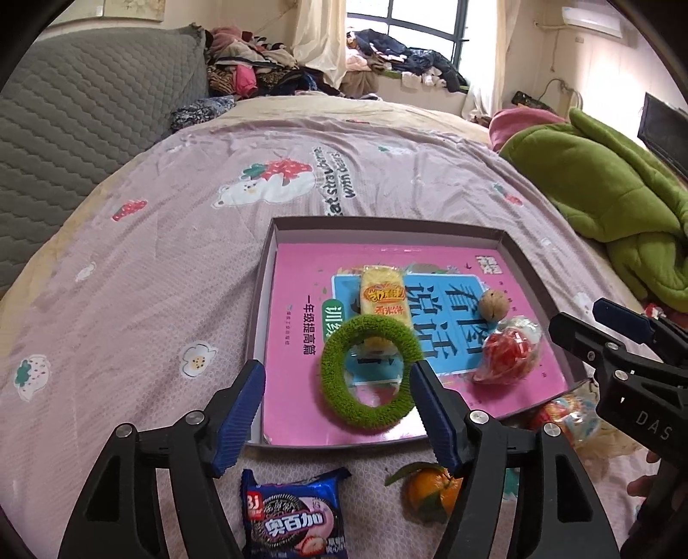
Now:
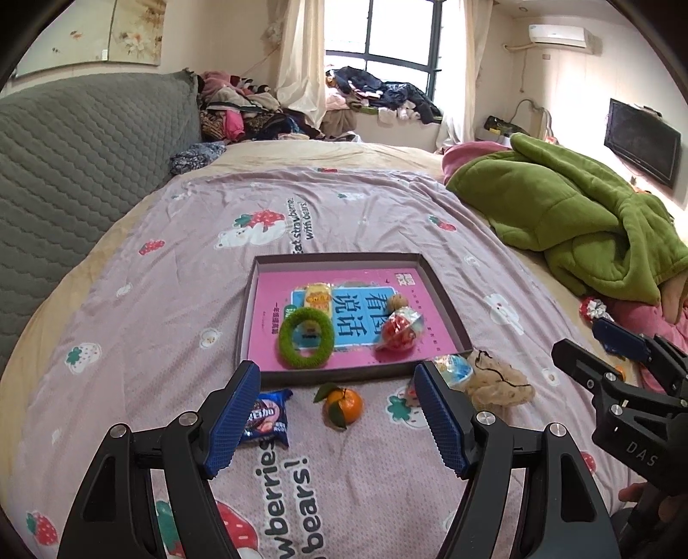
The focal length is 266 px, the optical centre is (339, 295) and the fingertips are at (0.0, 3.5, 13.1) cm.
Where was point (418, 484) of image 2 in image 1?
out of view
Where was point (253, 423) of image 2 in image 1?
[286, 538]
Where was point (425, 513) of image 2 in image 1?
out of view
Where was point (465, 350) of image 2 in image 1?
[577, 381]
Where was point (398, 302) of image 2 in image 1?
[500, 304]
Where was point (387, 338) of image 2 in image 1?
[499, 368]
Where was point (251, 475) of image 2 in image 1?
out of view
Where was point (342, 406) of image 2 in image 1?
[443, 499]
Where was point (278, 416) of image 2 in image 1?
[332, 527]
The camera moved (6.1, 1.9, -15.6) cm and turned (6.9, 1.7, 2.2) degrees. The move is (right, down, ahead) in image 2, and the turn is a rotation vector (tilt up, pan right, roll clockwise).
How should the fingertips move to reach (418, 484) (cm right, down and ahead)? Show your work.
Match in image 1: out of view, so can't triangulate
Estimated depth ≈ 20.4 cm
Right of the camera ≈ 7.7 cm
Down from the camera ≈ 18.6 cm
From the fingertips = (right, down, depth) − fingertips = (7.7, 18.6, 20.4) − (0.0, 3.5, 13.1) = (7.7, 15.1, 7.3) cm
Between the fingers? no
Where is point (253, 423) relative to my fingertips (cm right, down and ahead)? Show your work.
Match in image 1: (286, 538)
Lens distortion: too large to triangulate
Estimated depth ≈ 23.9 cm
Right of the camera ≈ -8.8 cm
Down from the camera ≈ 13.1 cm
From the fingertips = (right, down, depth) − fingertips = (-8.8, 13.1, 23.9) − (0.0, 3.5, 13.1) = (-8.8, 9.6, 10.8) cm
Between the fingers? no
